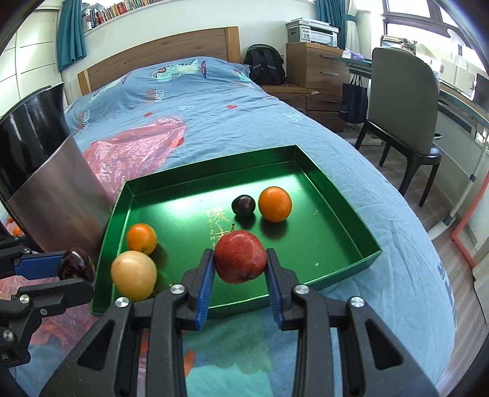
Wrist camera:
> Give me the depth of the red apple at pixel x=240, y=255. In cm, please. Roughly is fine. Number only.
10
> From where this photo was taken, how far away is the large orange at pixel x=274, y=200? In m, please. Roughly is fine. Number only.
0.20
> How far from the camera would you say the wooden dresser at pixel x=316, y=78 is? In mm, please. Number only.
1188
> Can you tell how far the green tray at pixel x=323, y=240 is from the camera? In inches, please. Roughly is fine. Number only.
8
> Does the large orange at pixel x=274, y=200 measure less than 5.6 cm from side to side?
yes
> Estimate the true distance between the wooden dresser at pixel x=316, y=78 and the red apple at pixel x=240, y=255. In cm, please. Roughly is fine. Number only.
165
